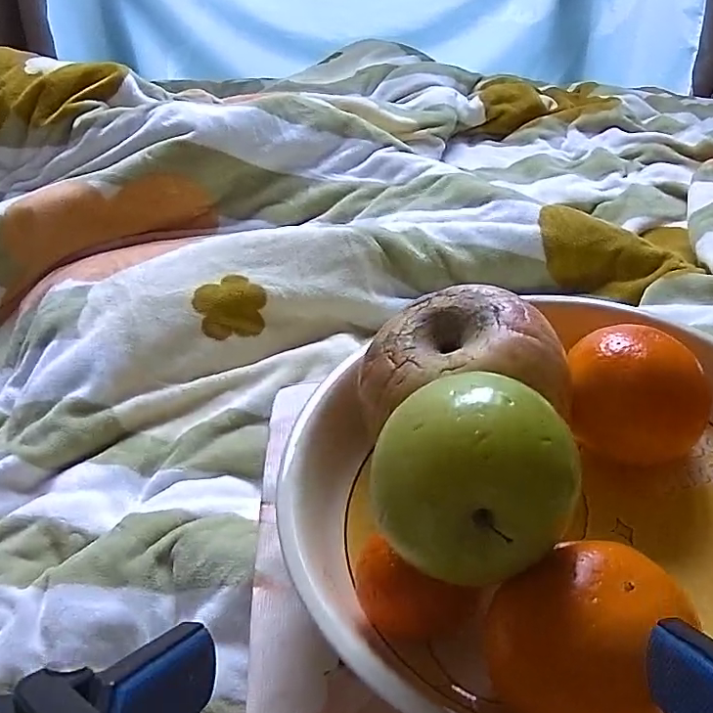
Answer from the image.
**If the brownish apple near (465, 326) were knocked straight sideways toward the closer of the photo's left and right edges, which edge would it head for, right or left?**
right

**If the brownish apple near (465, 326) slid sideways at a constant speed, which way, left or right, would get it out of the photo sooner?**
right

